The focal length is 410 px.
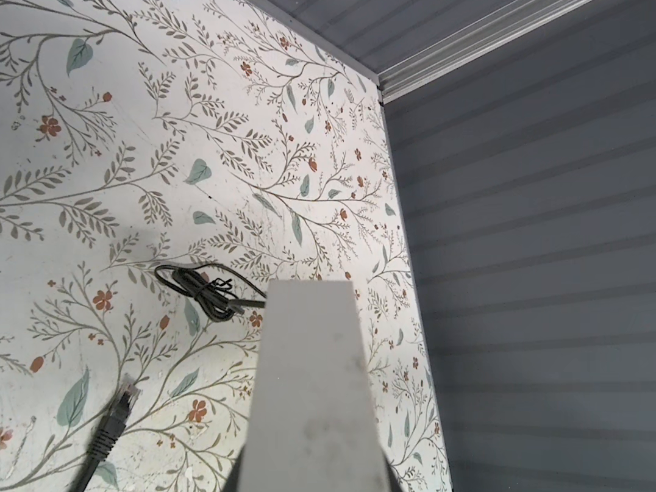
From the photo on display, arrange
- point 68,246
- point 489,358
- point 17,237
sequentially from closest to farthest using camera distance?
point 17,237 < point 68,246 < point 489,358

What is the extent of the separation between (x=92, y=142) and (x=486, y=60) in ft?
2.021

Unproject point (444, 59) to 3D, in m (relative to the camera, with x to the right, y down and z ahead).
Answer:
(0.195, -0.296, 0.697)

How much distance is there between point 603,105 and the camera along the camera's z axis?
580mm

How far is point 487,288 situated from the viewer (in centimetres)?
66.7

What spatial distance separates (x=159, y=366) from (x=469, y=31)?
648mm

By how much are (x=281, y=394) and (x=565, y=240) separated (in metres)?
0.633

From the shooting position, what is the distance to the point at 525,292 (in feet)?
2.080

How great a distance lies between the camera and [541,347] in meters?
0.621

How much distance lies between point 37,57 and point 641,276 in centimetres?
68.5

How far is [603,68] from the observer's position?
0.581 metres

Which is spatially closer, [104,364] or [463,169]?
[104,364]

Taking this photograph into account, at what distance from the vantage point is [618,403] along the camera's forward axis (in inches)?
22.30

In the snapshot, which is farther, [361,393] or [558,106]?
[558,106]

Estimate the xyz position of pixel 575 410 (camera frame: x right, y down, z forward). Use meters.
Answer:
(0.341, 0.212, 0.595)

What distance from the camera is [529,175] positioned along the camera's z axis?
632 millimetres

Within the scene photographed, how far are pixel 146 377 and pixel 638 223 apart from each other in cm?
60.8

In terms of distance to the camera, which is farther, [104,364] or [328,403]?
[104,364]

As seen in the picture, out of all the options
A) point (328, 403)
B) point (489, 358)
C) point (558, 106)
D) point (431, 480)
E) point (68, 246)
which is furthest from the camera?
point (489, 358)

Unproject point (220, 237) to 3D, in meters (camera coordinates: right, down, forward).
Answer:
(-0.096, -0.007, 0.361)

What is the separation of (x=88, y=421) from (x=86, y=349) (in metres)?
0.041

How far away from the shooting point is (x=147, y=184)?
31.3cm

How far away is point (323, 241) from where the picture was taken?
0.486m
